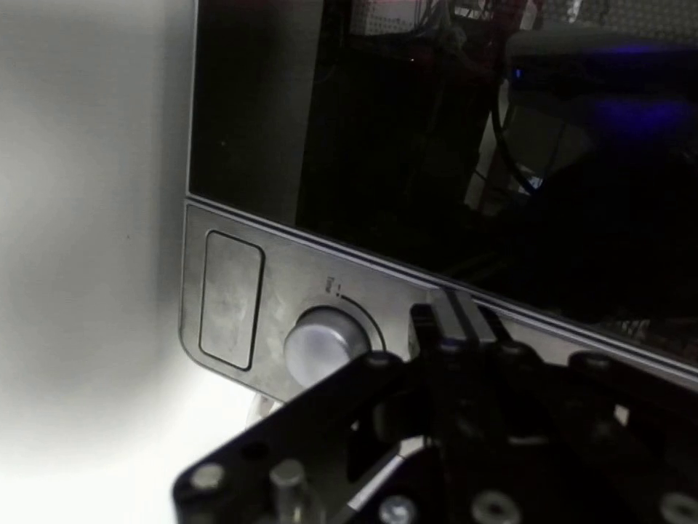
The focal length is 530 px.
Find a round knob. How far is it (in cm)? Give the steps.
Pixel: (328, 339)
Opposite edges: (285, 363), (355, 320)
Size in pixels = √((355 − 285)² + (363 − 320)²) = 82 px
True size ≈ 3.3 cm
Distance = focal length × true size / size in pixels = 530 × 3.3 / 82 = 21.3 cm
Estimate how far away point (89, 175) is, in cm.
18.3
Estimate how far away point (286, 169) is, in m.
0.194
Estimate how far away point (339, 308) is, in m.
0.206
